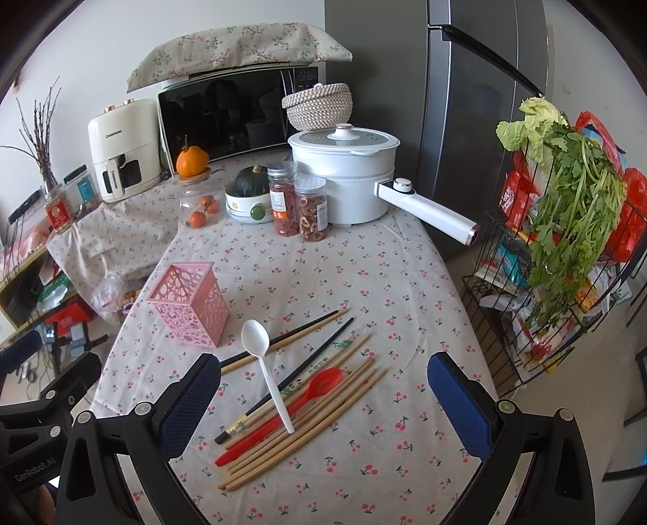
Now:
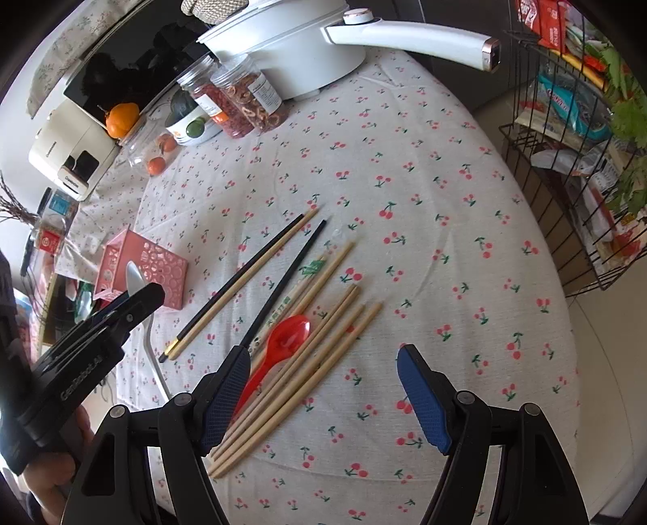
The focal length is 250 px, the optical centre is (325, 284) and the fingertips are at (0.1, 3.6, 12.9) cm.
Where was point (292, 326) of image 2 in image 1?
[329, 375]
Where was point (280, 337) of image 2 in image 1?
[319, 381]
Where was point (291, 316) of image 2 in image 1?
[329, 368]
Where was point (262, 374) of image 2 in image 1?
[301, 403]
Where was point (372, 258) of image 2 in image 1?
[380, 345]
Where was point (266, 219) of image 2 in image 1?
[308, 306]
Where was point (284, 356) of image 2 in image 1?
[319, 394]
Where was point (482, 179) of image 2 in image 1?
[447, 311]
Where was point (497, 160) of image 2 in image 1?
[458, 301]
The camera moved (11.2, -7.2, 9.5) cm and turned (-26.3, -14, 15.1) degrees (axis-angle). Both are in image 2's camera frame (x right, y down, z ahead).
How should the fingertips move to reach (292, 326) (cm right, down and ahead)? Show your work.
Match in image 1: (329, 375)
Lens distortion: small
With the camera's turn undone = (329, 375) rotated by (26.3, 14, -15.1) degrees = (399, 246)
Disparity in x = 399 - 292 = 107 px
Pixels from centre = 399 - 325 = 74 px
Depth = (focal length * move right - pixels from centre * move ahead) / disparity = (250 * 11.2 - 74 * 9.5) / 107 = (2800 - 703) / 107 = 2097 / 107 = 19.6 cm
Right of the camera ~ -2.7 cm
Down from the camera ~ 3.4 cm
Offset = (right, down, depth) - fingertips = (-2.7, 3.4, 19.6) - (0.1, 3.6, 12.9) = (-2.8, -0.2, 6.7) cm
Between the fingers? no
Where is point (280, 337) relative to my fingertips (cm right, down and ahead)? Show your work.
Match in image 1: (319, 381)
Lens distortion: small
With the camera's turn undone = (319, 381) rotated by (26.3, 14, -15.1) degrees = (390, 254)
Disparity in x = 390 - 280 = 110 px
Pixels from centre = 390 - 325 = 65 px
Depth = (focal length * move right - pixels from centre * move ahead) / disparity = (250 * 11.2 - 65 * 9.5) / 110 = (2800 - 617.5) / 110 = 2182.5 / 110 = 19.8 cm
Right of the camera ~ -3.7 cm
Down from the camera ~ 4.4 cm
Offset = (right, down, depth) - fingertips = (-3.7, 4.4, 19.8) - (0.1, 3.6, 12.9) = (-3.8, 0.8, 6.9) cm
Between the fingers? no
